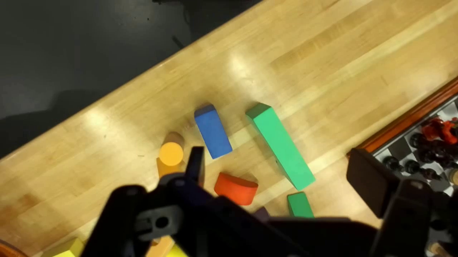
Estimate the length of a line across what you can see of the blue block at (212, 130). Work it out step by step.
Actual span ~ 3.5 cm
Opposite edges: (202, 135), (222, 127)
Apparent span = sqrt((222 - 202)**2 + (135 - 127)**2) = 22 px
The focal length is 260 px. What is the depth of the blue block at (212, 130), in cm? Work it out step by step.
Distance = focal length * actual span / apparent span = 260 * 3.5 / 22 = 41.4 cm
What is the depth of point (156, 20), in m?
1.400
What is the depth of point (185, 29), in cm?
142.3
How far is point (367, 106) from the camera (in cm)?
51.7
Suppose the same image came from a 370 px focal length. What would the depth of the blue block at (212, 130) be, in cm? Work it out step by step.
Distance = focal length * actual span / apparent span = 370 * 3.5 / 22 = 58.9 cm
